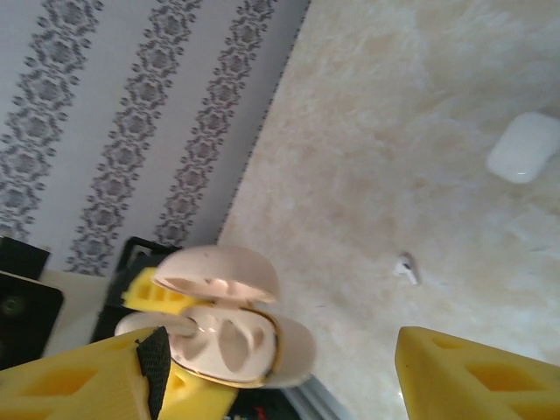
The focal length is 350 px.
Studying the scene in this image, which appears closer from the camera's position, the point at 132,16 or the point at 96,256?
the point at 132,16

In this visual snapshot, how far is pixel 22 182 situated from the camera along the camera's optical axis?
54.1 centimetres

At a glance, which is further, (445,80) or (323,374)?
(323,374)

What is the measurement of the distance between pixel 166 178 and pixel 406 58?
1.516ft

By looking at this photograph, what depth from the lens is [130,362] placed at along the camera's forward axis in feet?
0.238

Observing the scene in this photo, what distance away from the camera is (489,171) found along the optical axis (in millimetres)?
324

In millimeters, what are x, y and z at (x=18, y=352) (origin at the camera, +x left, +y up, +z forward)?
(111, -59, 144)

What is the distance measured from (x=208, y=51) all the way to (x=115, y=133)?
0.746ft

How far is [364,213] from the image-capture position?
42.7cm

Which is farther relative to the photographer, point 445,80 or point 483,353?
point 445,80

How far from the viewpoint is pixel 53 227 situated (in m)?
0.585

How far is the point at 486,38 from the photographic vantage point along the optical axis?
1.172ft

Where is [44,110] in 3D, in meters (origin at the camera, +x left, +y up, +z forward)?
(0.366, 0.160, 0.528)

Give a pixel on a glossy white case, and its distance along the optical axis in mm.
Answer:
[523, 147], 289 mm

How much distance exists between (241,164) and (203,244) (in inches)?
7.53

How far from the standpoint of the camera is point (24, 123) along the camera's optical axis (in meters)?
0.520

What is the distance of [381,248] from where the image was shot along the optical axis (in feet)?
1.301

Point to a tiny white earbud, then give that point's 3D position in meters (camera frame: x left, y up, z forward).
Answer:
[405, 268], at (-0.131, -0.057, 0.359)

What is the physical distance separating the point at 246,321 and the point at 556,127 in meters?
0.307
